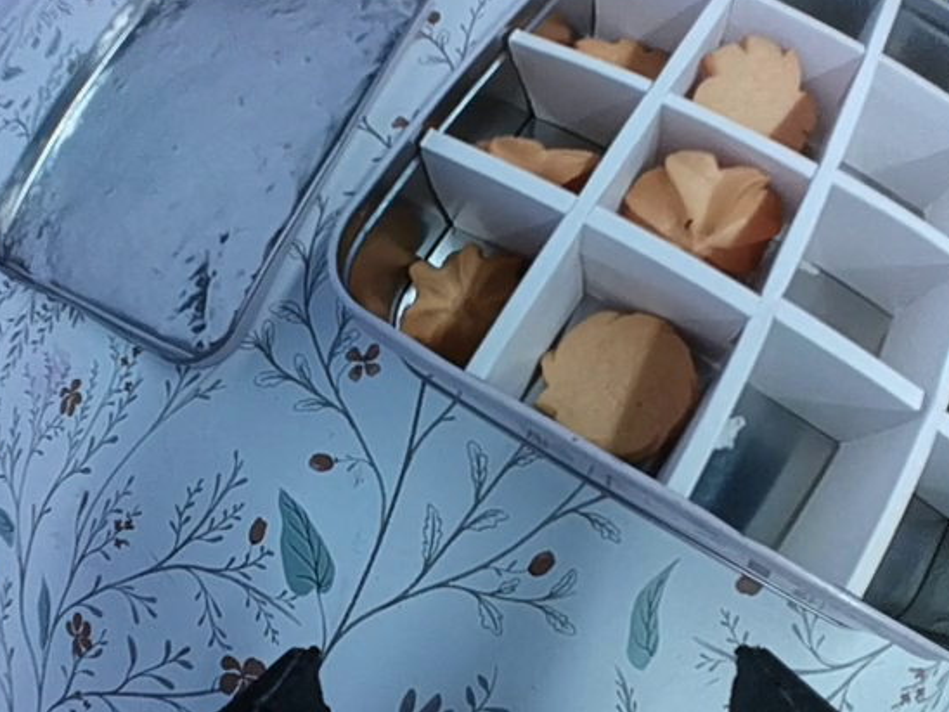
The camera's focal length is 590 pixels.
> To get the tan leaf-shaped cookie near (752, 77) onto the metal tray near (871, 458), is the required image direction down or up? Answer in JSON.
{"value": "down"}
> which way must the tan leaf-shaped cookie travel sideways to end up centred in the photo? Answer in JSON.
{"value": "left"}
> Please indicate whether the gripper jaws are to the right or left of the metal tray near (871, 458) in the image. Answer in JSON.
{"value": "left"}
